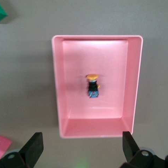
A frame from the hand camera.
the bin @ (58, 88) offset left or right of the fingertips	left 9 cm
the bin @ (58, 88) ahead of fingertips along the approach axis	26 cm
